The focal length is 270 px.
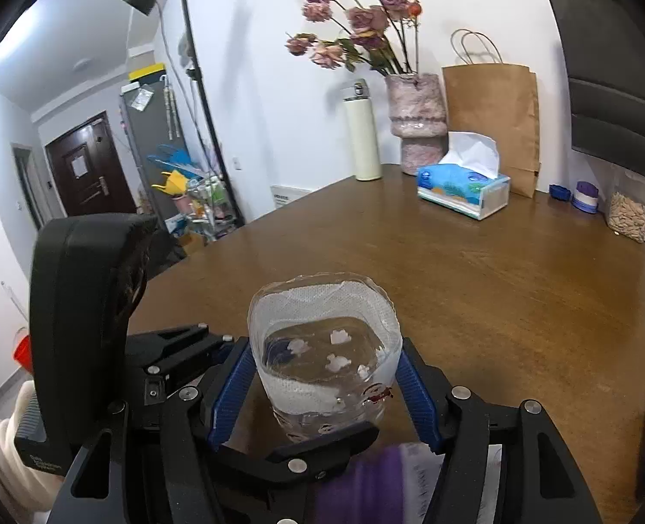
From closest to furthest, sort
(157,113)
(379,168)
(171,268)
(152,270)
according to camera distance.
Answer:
(171,268)
(379,168)
(152,270)
(157,113)

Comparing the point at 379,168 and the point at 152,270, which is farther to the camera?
the point at 152,270

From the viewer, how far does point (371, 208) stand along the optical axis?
0.441 m

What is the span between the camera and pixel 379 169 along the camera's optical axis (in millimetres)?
571

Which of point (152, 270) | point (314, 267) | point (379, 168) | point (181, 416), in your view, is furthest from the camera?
point (152, 270)

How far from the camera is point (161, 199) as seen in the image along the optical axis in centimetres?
220.3

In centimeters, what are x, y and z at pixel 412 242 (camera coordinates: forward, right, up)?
(32.8, 11.6, 2.6)

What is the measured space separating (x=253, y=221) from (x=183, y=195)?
74.63 inches

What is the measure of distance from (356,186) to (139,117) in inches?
98.09

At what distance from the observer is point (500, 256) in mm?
265

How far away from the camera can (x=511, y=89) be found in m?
0.321

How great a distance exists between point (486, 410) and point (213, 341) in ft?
0.499

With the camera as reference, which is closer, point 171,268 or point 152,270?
point 171,268

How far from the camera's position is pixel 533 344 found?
0.527ft

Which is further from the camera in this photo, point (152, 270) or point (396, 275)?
point (152, 270)

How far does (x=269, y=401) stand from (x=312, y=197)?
439 millimetres

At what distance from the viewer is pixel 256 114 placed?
1105 millimetres

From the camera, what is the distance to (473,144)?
0.345 meters

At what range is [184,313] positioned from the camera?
29.3 cm

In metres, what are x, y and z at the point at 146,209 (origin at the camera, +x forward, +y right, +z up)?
(2.973, -2.384, 0.728)

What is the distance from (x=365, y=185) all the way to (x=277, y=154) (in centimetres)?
74.4

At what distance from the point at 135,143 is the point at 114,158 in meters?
1.682

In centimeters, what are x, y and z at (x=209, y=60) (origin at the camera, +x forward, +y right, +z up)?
(115.1, -68.4, 123.1)
